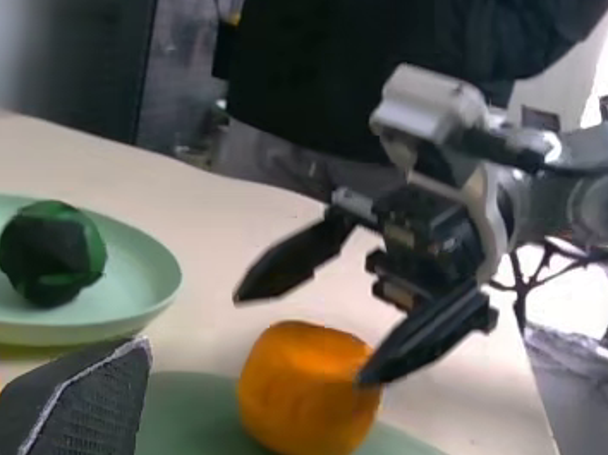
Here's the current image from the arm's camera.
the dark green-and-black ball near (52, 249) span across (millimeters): 57
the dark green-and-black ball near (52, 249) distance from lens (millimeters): 380
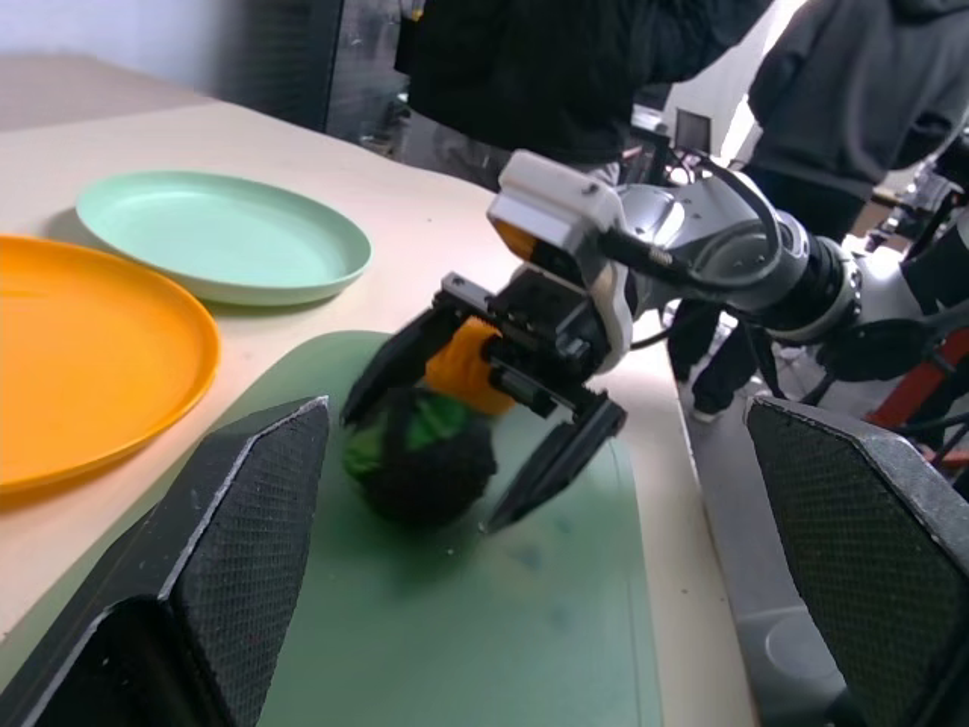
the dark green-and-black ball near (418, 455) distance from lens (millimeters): 233
